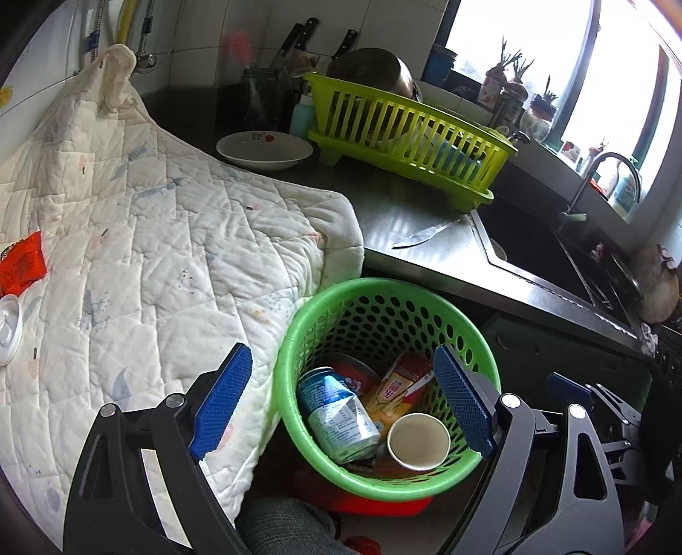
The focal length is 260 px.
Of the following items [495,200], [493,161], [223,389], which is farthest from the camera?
[495,200]

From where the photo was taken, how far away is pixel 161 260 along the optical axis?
22.9cm

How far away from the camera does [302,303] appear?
288 mm

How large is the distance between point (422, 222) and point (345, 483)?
1.276ft

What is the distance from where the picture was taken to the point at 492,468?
4.4 centimetres

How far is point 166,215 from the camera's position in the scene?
276mm

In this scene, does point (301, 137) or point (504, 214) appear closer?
point (301, 137)

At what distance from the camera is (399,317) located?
38.0 centimetres

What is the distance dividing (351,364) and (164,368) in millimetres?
250

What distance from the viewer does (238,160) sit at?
1.217 ft

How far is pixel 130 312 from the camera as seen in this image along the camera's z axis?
7.14 inches

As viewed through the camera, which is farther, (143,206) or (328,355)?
(328,355)

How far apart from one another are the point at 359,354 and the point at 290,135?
46.1 centimetres

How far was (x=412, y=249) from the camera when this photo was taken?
0.36 metres

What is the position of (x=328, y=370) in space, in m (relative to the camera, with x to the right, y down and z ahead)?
(-0.018, 0.116, 0.310)

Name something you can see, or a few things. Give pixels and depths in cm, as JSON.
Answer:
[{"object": "knife", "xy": [426, 232], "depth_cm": 40.3}, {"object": "quilted cloth", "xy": [149, 256], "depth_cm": 22.8}, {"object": "blue-and-white can", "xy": [337, 414], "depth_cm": 26.1}, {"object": "green perforated basket", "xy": [299, 342], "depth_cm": 26.9}, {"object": "white bowl", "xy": [264, 149], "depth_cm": 47.9}, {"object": "lime dish rack", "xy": [409, 140], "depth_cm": 42.5}]

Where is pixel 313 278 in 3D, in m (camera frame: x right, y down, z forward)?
(-0.036, 0.004, 0.309)

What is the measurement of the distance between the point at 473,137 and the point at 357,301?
0.36 m
